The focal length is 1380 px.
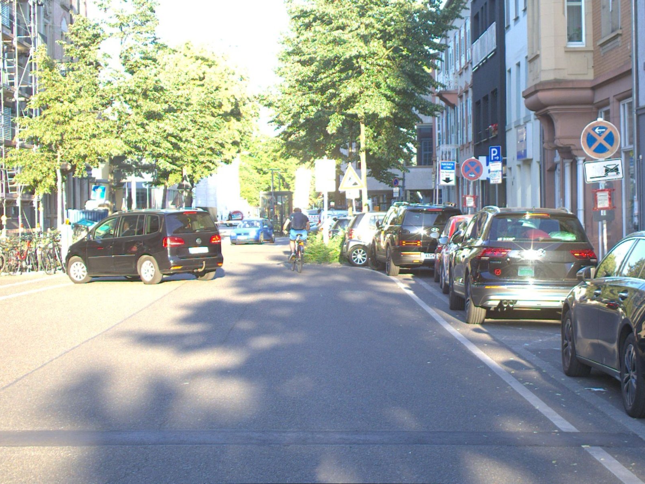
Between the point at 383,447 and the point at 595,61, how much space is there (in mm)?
25444

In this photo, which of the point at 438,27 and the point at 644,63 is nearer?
the point at 644,63

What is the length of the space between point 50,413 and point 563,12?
81.5 ft

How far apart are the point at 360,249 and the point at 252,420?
94.3 feet

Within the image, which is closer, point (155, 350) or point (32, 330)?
point (155, 350)

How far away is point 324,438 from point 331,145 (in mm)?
44186

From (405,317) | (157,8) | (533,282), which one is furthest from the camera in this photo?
(157,8)

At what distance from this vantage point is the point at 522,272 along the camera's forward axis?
60.9ft

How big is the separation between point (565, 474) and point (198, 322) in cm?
1136

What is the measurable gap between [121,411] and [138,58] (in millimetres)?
43791

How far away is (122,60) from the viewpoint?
53.5 m

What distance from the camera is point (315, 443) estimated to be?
9.23 m

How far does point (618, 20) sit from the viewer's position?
3195 centimetres

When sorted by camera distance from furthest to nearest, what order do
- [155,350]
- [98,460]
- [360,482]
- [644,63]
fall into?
[644,63] → [155,350] → [98,460] → [360,482]

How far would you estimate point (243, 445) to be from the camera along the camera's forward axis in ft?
30.1

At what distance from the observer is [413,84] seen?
42.6 metres

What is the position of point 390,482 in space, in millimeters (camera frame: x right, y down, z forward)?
(390, 1372, 7928)

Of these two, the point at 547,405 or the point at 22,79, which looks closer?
the point at 547,405

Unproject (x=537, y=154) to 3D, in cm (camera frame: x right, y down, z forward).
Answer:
(666, -270, 4278)

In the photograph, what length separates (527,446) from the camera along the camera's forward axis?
934 centimetres

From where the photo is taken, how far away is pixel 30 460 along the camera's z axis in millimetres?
8547

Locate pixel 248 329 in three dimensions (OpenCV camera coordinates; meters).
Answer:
(-0.99, 1.15, 18.32)

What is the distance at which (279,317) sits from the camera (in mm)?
20099
